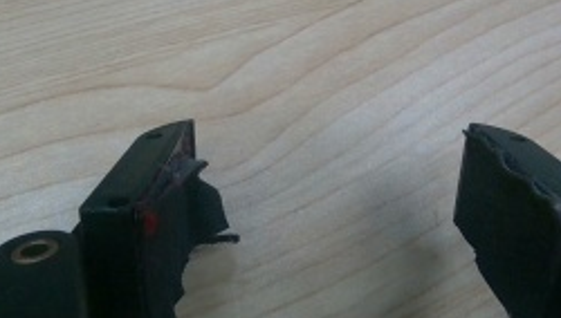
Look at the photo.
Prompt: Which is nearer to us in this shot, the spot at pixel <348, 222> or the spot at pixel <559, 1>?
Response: the spot at pixel <348, 222>

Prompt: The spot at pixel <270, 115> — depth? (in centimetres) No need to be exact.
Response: 13 centimetres

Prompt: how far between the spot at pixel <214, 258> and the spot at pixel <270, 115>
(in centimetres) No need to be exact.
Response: 4 centimetres

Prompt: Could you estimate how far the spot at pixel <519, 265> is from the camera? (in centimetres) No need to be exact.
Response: 8 centimetres

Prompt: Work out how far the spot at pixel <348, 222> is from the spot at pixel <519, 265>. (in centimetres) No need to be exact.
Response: 4 centimetres

